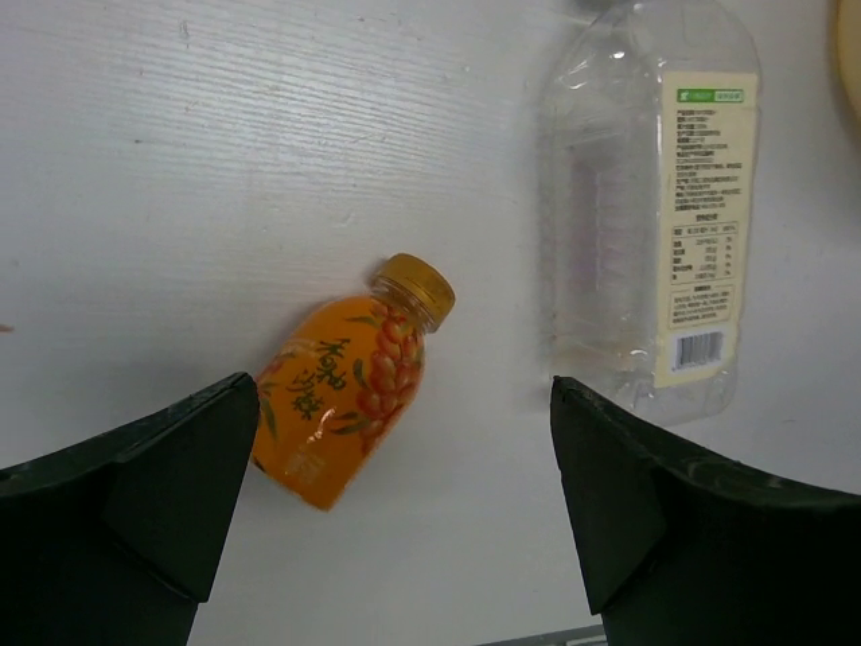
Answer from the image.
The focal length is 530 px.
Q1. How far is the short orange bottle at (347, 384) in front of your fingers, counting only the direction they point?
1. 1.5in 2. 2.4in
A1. 1. 1.5in

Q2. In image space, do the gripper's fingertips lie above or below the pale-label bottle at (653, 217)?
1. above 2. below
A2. 2. below

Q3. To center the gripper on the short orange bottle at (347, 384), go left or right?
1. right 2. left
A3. 2. left

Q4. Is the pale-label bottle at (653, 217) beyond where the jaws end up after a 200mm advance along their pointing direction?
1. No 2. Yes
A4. 1. No

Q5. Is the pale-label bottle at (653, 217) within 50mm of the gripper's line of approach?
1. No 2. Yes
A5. 1. No

